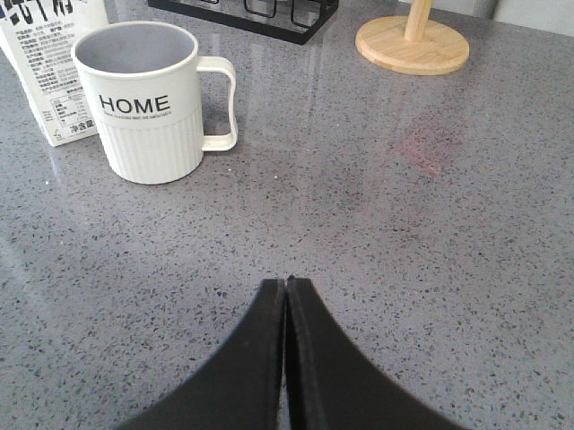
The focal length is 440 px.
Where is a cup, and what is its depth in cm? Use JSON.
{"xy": [149, 98], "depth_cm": 29.3}
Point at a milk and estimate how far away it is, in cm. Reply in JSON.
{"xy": [52, 63], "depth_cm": 32.5}
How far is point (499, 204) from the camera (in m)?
0.349
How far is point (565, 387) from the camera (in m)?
0.249
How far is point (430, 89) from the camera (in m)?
0.467
